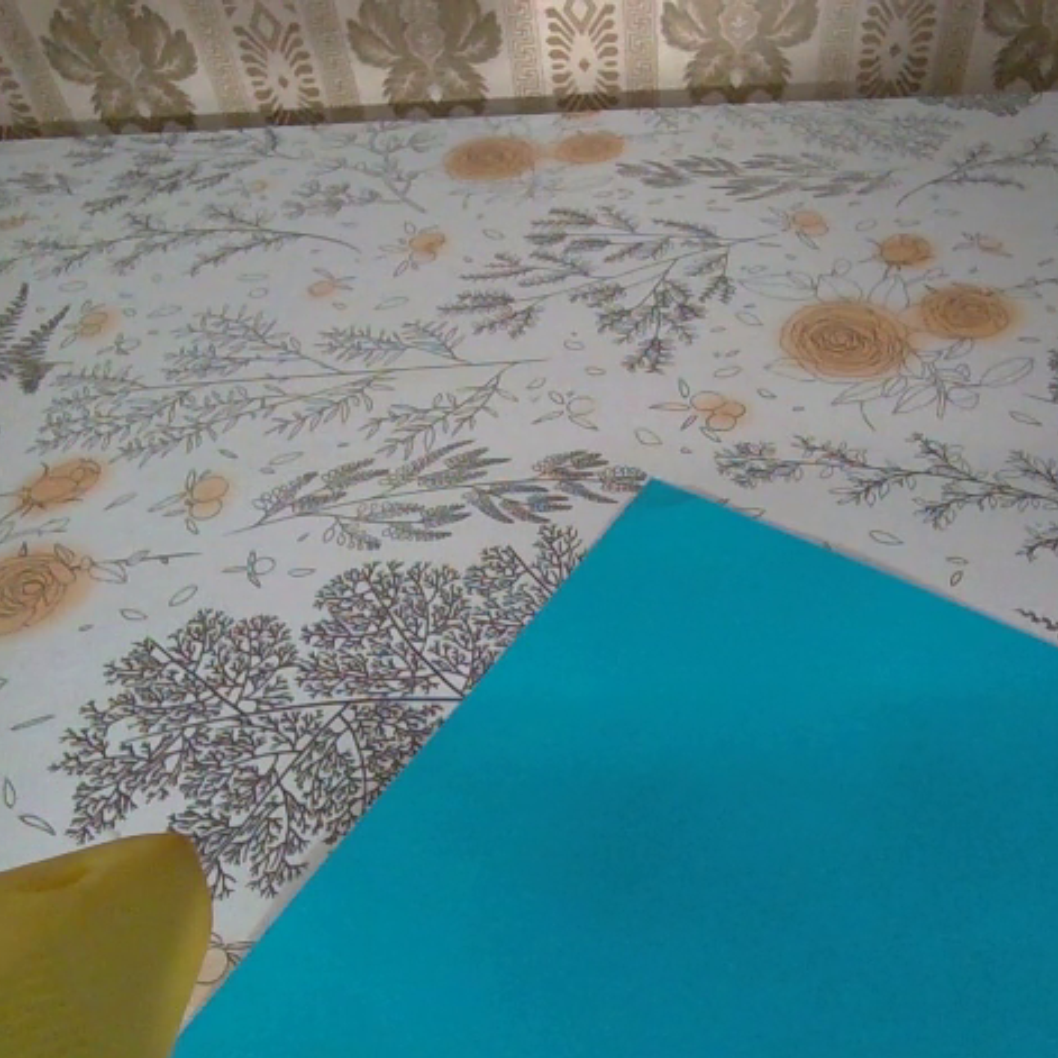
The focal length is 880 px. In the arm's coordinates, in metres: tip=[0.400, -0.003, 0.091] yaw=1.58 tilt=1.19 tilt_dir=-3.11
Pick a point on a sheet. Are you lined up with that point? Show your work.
Sheet: pixel (805, 787)
Where the gripper would land if lowered vertically: (663, 1048)
Gap right in the image ≈ 0.031 m
Gap up in the image ≈ 0.047 m
Image right, in the arm's axes = (cos(yaw), sin(yaw)) = (cos(1.58), sin(1.58)) = (-0.009, 1.000)
Image up, in the arm's axes = (-sin(yaw), cos(yaw)) = (-1.000, -0.009)
Move = gap right × image right + gap up × image up = 0.031 × (-0.009, 1.000) + 0.047 × (-1.000, -0.009) = (-0.047, 0.031) m
Target = tip + move = (0.400, -0.003) + (-0.047, 0.031) = (0.353, 0.028) m
Distance to move = √((-0.047)² + 0.031²) = 0.056 m
Lined up (within 0.02 m)? 0.056 ≥ 0.02, so no
